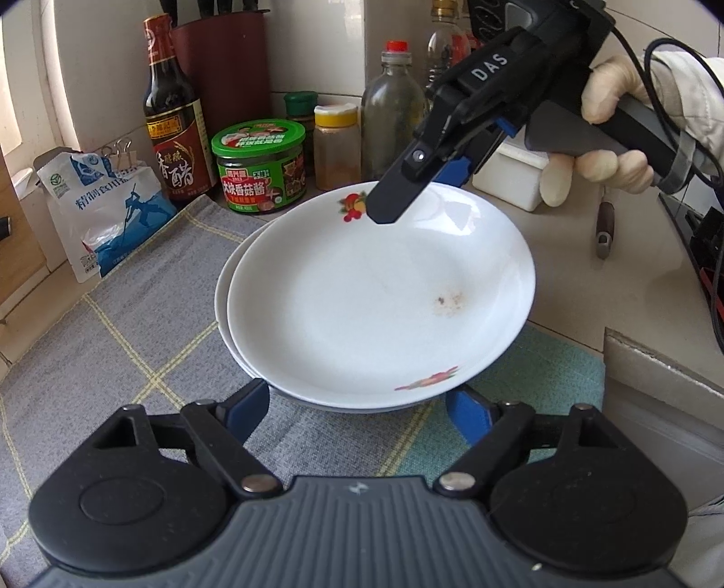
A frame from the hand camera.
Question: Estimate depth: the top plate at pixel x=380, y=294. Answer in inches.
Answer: 8.3 inches.

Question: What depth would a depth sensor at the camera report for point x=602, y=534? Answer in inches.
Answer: 1.4 inches.

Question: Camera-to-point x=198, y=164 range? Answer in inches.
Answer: 13.1 inches.

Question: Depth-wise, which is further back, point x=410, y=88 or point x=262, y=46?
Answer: Point x=262, y=46.

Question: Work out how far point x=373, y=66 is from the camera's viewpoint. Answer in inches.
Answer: 12.5 inches.

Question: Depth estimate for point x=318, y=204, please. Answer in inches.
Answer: 9.4 inches.

